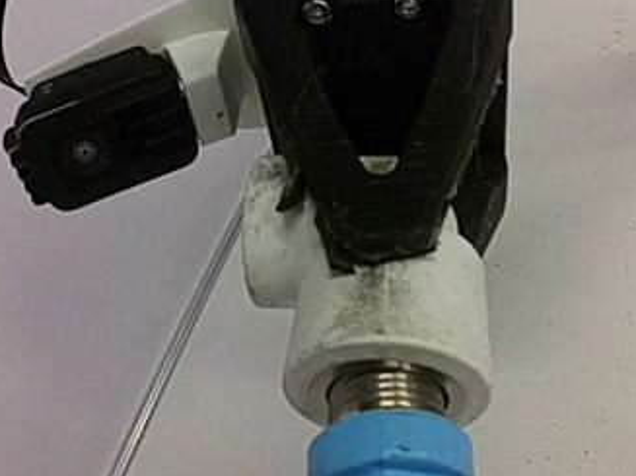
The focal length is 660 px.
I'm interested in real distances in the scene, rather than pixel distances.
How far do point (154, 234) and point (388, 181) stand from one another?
65.1 cm

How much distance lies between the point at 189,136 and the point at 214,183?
0.62 m

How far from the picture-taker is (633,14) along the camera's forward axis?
61.5 centimetres

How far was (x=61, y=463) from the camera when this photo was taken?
626 millimetres

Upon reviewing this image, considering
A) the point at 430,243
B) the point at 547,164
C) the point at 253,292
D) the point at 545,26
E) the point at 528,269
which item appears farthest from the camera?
the point at 545,26

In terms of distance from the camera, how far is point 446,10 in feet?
0.45

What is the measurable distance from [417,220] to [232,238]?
67.0cm

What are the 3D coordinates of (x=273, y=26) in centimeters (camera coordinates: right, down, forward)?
(-1.0, -4.6, 13.9)

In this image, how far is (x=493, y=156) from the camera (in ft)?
0.59

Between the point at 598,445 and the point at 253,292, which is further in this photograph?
the point at 598,445

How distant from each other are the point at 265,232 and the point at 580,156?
0.49 m

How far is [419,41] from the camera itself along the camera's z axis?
144 mm

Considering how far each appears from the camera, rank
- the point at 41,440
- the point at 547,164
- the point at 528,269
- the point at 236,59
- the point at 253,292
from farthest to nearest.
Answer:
the point at 41,440
the point at 547,164
the point at 528,269
the point at 236,59
the point at 253,292

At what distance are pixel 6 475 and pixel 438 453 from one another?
61.6 cm

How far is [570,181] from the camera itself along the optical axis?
53.7cm

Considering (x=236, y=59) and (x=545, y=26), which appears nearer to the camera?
(x=236, y=59)

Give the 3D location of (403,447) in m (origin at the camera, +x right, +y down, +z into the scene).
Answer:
(0.012, 0.031, 0.094)

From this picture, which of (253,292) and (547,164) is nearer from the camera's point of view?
(253,292)

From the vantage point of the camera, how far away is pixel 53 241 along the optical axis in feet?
2.09

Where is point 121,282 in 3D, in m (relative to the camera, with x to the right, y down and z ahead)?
(-0.213, 0.050, 0.699)

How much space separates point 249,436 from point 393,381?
1.617 feet

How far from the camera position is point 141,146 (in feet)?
0.60

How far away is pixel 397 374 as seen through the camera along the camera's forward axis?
106mm
